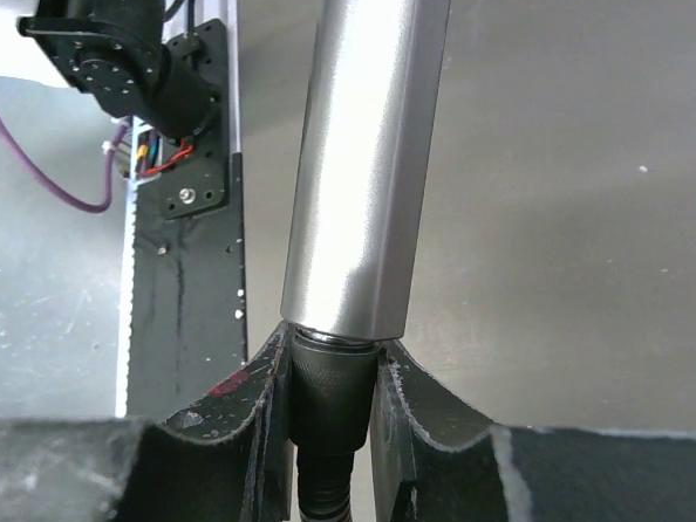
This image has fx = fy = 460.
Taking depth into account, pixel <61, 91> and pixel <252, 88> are 269mm apart.
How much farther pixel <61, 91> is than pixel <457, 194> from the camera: 212mm.
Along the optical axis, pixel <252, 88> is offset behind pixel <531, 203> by 124mm.
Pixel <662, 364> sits 246mm from the camera.
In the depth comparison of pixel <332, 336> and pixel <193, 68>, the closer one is pixel <332, 336>.
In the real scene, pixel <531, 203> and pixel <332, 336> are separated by 228mm, point to point.
